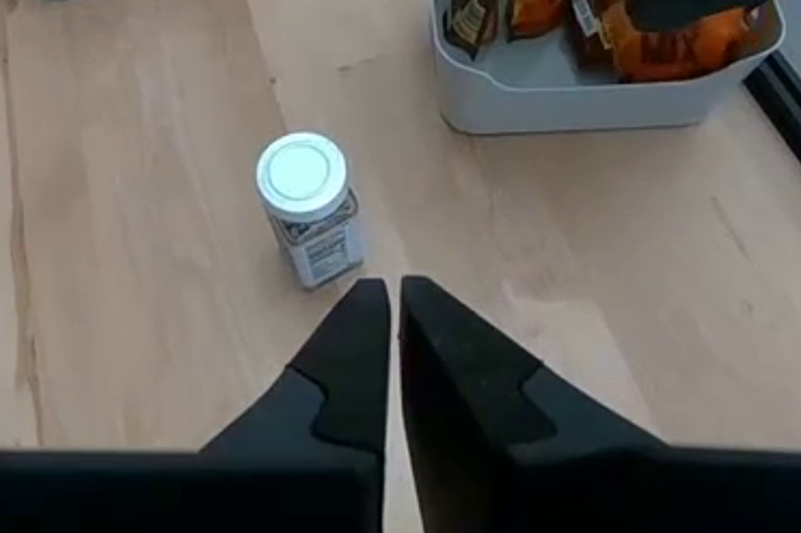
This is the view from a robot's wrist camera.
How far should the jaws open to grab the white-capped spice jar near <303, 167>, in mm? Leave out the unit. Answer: 43
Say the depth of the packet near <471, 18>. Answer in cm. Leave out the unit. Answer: 45.3
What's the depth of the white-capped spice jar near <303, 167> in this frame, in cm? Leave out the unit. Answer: 34.2
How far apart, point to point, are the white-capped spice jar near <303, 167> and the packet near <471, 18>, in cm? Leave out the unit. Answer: 18.3
